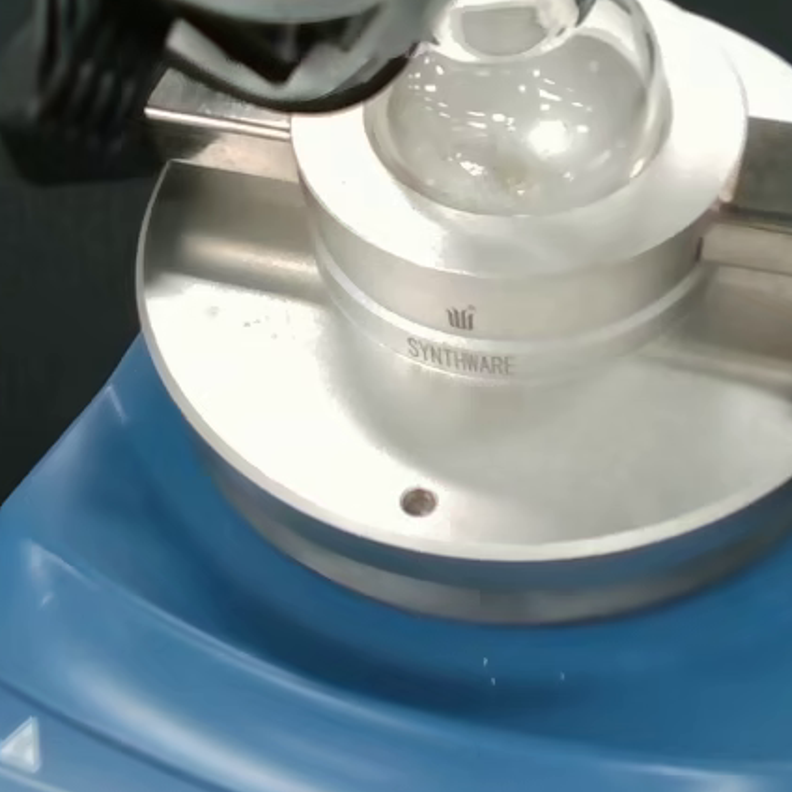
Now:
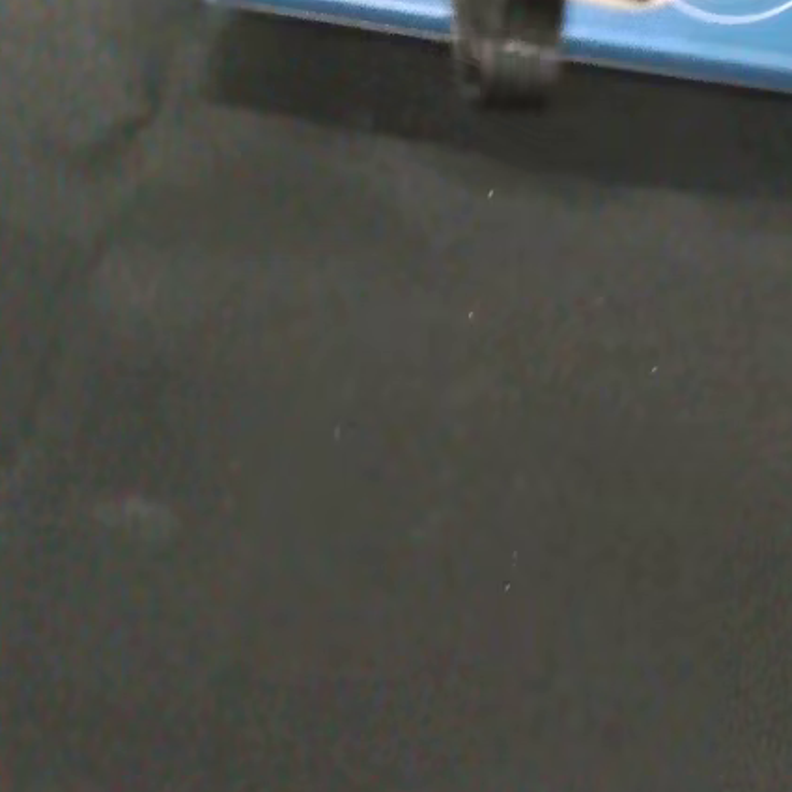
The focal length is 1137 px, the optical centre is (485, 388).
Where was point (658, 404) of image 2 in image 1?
out of view
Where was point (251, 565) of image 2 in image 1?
out of view
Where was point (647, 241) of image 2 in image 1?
out of view
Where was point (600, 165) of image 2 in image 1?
out of view
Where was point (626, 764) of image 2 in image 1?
out of view
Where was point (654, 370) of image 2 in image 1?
out of view
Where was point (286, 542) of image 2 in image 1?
out of view
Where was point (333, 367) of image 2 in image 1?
out of view
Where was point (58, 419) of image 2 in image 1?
out of view
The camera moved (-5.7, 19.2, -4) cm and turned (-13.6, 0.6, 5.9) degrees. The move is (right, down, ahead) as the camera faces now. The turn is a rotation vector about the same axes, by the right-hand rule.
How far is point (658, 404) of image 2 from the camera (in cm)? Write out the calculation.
In image 1: out of view, so can't triangulate
Estimated depth ≈ 23.7 cm
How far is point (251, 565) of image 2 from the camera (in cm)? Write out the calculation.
In image 1: out of view, so can't triangulate
Estimated depth ≈ 22.7 cm
